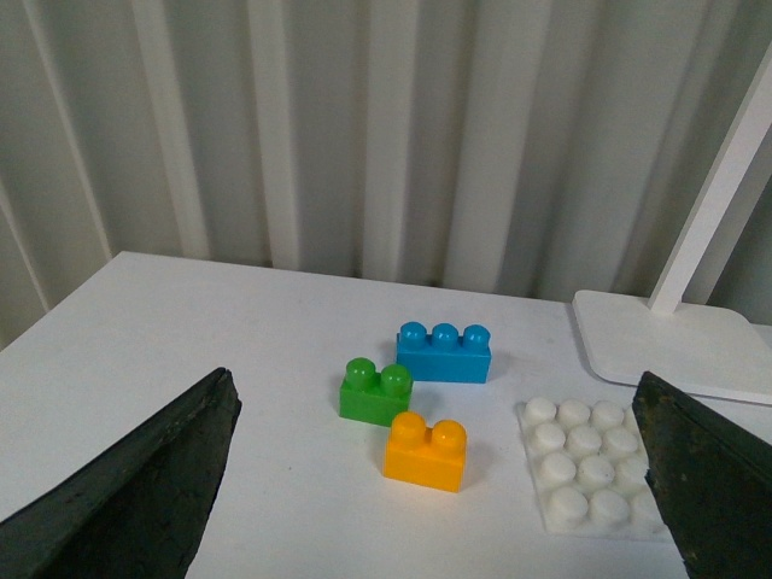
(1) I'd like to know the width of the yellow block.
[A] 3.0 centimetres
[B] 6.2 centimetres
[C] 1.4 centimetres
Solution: [B] 6.2 centimetres
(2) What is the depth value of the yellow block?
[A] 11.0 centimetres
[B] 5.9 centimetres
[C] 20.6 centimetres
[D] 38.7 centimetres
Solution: [D] 38.7 centimetres
